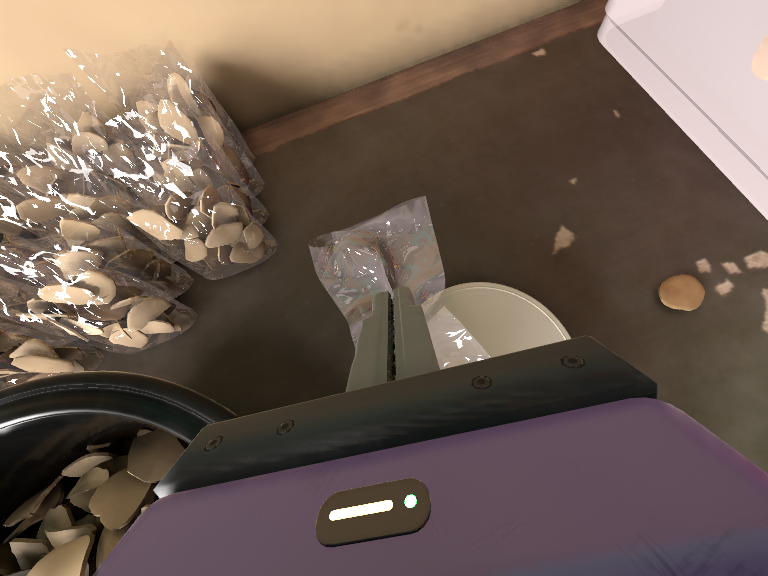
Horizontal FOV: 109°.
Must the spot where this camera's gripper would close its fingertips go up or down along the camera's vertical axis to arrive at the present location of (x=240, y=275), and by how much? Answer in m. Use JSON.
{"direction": "up", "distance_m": 0.026}

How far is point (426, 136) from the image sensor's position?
32.8cm

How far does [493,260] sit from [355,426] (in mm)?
254

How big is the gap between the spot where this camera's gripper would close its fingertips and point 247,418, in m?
0.120

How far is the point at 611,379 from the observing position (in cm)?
5.5

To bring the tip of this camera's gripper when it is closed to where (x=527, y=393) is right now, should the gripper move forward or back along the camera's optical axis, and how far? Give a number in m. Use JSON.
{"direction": "back", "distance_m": 0.128}

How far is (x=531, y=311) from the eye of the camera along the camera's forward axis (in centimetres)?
22.4

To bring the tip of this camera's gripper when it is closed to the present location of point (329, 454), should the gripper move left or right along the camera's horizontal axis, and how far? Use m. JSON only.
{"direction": "left", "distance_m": 0.020}

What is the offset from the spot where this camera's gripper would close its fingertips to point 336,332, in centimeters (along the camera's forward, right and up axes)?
(8.7, -5.5, -3.3)

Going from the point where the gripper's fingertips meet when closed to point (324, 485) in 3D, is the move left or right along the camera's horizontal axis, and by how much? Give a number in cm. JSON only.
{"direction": "left", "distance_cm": 1.9}

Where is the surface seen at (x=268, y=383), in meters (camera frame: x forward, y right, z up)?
(0.263, -0.112, -0.092)

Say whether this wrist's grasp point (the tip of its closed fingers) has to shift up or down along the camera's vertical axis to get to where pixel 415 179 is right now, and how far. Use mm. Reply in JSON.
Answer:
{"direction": "up", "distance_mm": 136}

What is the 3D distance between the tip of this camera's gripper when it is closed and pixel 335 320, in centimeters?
10.8

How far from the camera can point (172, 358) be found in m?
0.277

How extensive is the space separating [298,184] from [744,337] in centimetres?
46.1

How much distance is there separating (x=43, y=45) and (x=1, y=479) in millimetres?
338

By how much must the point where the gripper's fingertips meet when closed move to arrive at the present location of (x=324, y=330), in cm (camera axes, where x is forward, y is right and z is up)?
(8.8, -6.8, -3.1)

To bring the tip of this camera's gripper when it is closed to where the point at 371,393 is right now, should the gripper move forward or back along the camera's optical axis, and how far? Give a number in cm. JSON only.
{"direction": "back", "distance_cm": 11.3}

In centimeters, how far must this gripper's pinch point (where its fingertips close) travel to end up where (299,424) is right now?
12.2

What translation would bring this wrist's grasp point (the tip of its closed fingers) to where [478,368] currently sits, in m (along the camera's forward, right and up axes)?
(-0.116, 0.016, -0.009)
